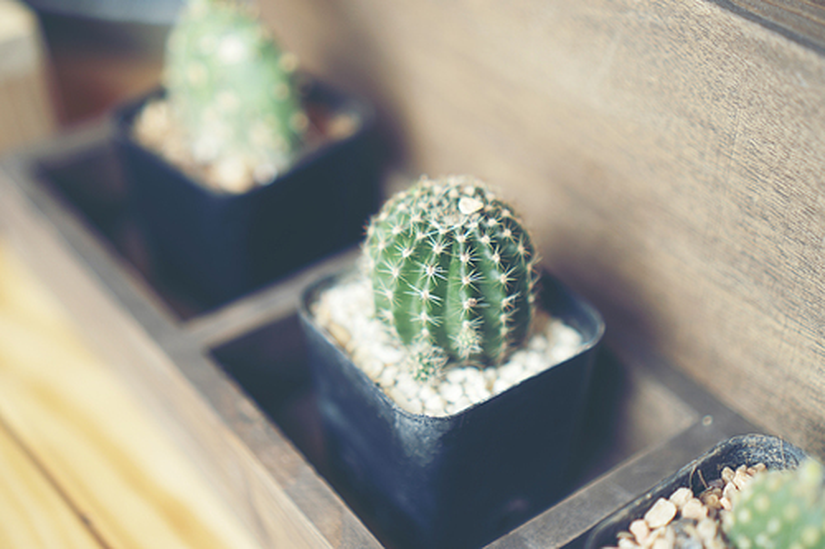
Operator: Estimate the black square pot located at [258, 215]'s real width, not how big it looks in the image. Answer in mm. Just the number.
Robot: 59
